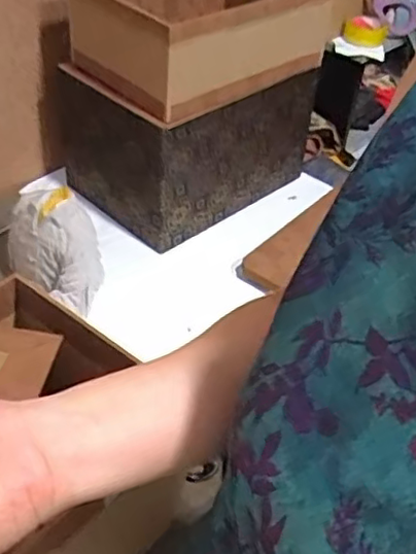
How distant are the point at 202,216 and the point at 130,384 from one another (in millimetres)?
763

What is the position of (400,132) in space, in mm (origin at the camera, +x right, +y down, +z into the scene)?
(77, -58, 265)

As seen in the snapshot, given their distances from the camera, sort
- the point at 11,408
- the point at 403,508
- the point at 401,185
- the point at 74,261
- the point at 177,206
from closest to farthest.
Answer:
the point at 403,508 < the point at 401,185 < the point at 11,408 < the point at 74,261 < the point at 177,206

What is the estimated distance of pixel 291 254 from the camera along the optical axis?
1052 millimetres

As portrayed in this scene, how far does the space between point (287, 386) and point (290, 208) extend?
1015mm

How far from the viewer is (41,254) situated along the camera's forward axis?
0.91 m

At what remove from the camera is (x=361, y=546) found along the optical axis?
0.21 meters

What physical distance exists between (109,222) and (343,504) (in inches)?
36.52

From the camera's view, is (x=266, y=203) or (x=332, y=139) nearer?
(x=266, y=203)

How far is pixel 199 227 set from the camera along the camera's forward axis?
1.10m

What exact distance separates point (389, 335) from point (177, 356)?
0.17 meters

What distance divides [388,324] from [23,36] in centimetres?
103.8

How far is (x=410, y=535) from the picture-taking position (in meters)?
0.21

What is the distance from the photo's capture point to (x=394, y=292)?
0.24 metres

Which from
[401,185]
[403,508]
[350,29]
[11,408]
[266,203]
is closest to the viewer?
[403,508]

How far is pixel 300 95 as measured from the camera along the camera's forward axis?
1155 millimetres

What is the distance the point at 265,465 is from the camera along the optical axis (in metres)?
0.26

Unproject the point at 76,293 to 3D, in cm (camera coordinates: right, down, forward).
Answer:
(-18.1, 2.3, 89.7)

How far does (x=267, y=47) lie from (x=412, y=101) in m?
0.79

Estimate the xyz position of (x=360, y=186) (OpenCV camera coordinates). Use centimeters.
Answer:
(6.3, -3.7, 27.4)

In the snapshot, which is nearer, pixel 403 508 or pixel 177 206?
pixel 403 508

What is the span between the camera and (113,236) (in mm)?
1122
